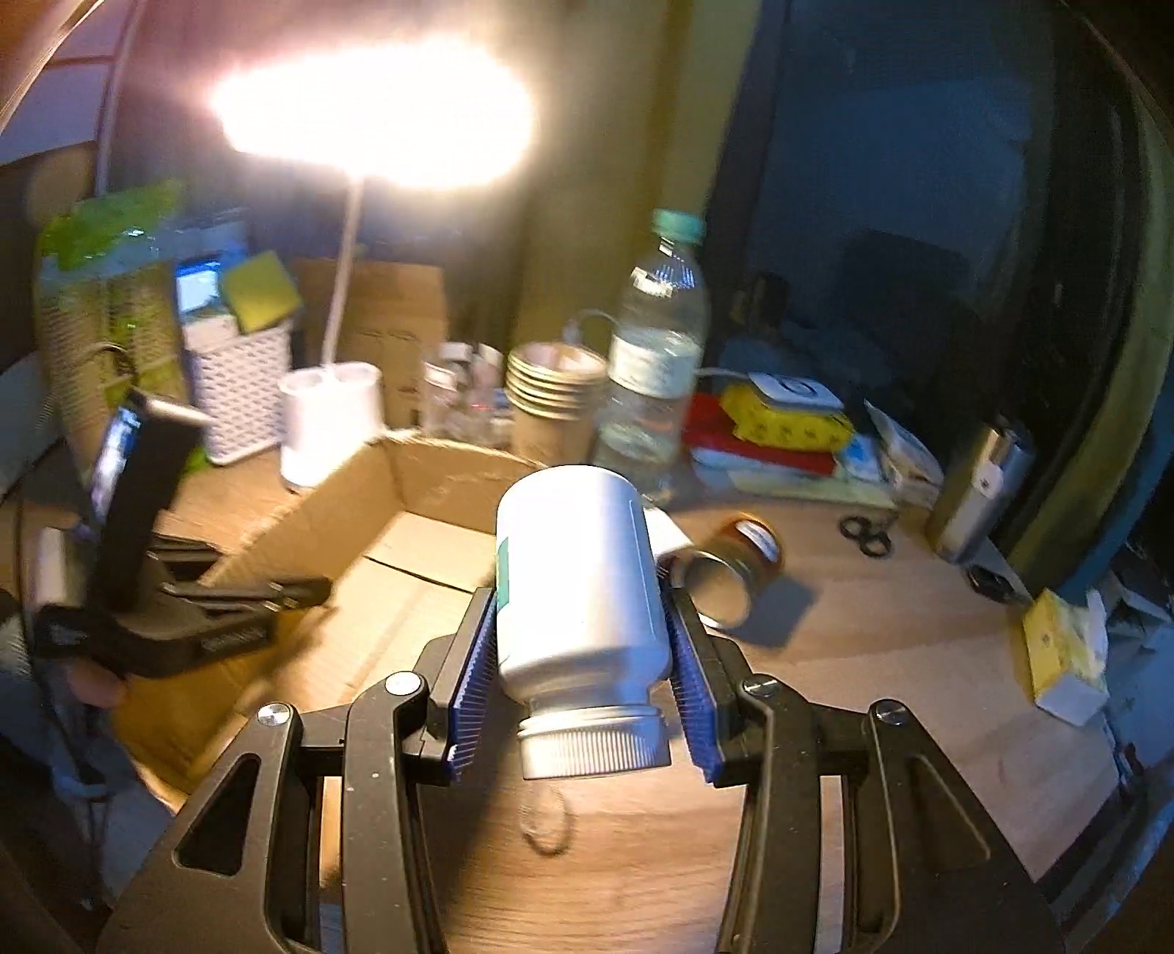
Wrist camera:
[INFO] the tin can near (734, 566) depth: 25.4 cm.
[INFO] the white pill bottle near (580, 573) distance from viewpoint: 9.6 cm.
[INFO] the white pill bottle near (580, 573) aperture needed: 3.8 cm.
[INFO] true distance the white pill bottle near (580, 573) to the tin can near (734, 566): 18.5 cm.
